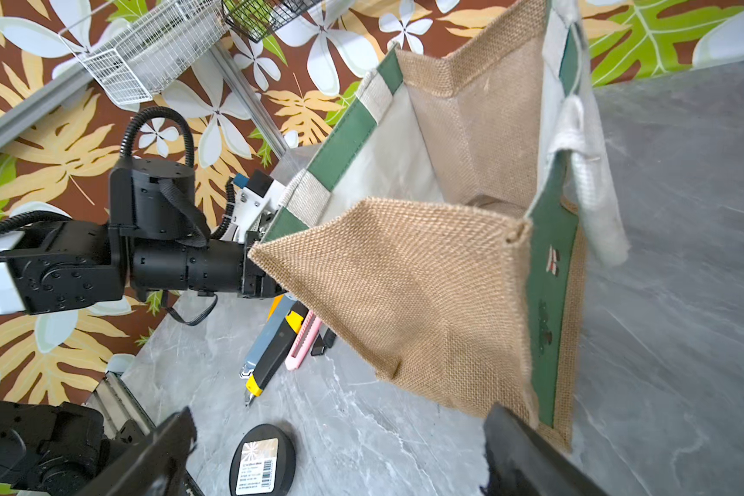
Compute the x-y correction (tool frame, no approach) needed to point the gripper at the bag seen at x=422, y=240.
Right 1.9 inches and up 1.0 inches.
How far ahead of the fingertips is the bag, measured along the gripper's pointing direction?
3.5 inches.
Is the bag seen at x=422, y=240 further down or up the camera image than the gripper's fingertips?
Up.
